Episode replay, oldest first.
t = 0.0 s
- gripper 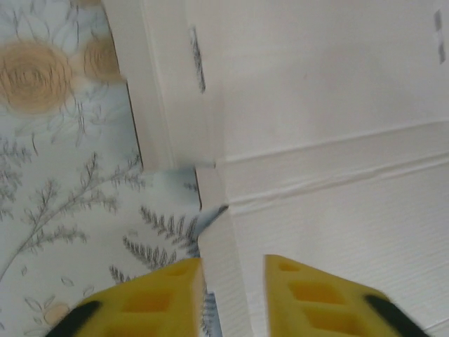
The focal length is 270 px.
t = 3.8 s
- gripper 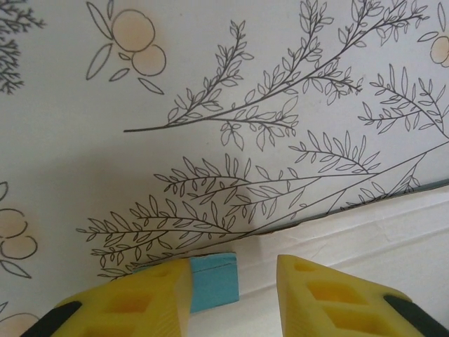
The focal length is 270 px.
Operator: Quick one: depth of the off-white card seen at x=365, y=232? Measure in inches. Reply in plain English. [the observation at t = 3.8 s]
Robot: The distance between the lens and the off-white card seen at x=365, y=232 is 4.6 in.
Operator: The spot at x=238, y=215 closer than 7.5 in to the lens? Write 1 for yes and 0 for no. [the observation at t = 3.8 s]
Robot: 1
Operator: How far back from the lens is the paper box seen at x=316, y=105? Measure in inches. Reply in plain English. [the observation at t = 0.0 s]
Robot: The paper box seen at x=316, y=105 lies at roughly 7.4 in from the camera.
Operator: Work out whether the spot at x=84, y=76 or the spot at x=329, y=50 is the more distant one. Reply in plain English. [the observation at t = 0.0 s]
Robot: Between the spot at x=84, y=76 and the spot at x=329, y=50, the greater distance from the camera belongs to the spot at x=329, y=50.
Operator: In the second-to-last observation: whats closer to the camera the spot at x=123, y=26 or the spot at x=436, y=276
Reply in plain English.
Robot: When the spot at x=123, y=26 and the spot at x=436, y=276 are compared by distance to the camera, the closer is the spot at x=123, y=26.
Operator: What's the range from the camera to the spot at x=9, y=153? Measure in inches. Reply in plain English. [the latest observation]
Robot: From where the picture was taken, the spot at x=9, y=153 is about 2.7 in away.
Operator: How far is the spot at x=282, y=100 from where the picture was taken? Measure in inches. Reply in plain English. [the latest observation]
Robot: The camera depth at the spot at x=282, y=100 is 3.4 in.
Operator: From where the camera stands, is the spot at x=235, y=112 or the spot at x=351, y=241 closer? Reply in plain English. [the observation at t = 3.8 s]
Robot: The nearer to the camera, of the spot at x=235, y=112 and the spot at x=351, y=241, is the spot at x=235, y=112.
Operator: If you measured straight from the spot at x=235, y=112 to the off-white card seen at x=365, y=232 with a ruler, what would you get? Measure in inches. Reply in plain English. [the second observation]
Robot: The off-white card seen at x=365, y=232 lies at a distance from the spot at x=235, y=112 of about 3.2 in.
